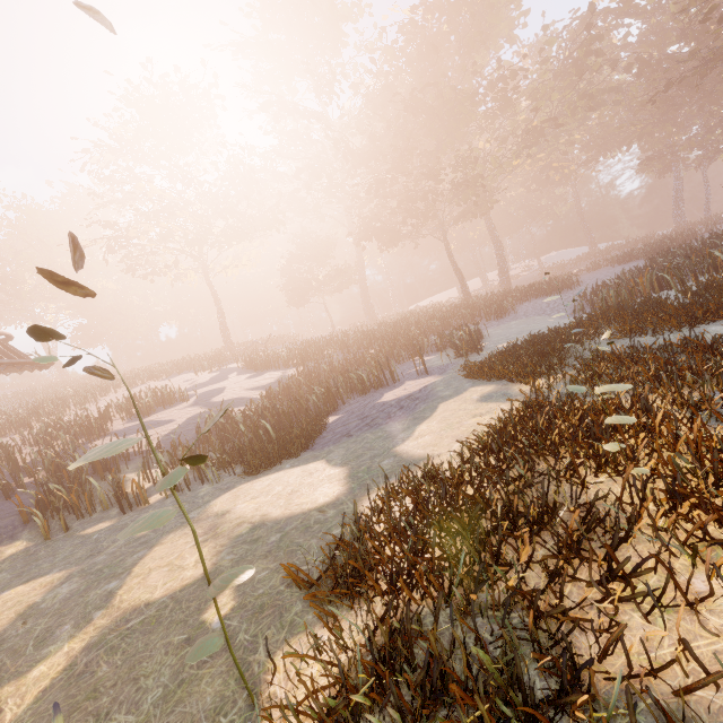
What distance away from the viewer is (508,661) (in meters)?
2.33

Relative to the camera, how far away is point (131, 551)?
7.09m

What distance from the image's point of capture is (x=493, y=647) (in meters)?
2.66

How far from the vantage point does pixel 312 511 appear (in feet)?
19.6

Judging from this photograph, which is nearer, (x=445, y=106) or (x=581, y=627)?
(x=581, y=627)

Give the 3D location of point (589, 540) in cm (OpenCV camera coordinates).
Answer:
(190, 149, 302)

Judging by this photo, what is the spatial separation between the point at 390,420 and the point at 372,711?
23.9 ft

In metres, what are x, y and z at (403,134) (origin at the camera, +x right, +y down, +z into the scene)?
(3.95, -21.11, 33.69)

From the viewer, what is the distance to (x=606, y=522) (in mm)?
3453

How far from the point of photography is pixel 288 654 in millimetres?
2840

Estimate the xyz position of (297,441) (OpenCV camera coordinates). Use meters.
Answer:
(-1.78, 2.23, 10.11)

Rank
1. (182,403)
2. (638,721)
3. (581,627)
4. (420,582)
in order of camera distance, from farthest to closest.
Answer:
(182,403) > (420,582) > (581,627) > (638,721)

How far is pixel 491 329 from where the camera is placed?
2317 cm

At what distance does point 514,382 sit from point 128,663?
28.8ft

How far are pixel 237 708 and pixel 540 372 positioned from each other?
8.34 meters

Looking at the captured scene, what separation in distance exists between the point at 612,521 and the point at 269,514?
5.19 meters

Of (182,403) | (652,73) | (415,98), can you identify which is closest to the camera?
(182,403)

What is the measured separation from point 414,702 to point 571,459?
301 cm

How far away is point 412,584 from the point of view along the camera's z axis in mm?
3385

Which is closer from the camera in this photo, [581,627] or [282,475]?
[581,627]

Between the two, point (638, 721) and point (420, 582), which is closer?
point (638, 721)

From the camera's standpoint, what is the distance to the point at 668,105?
40.0 meters

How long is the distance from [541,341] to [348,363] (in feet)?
42.6
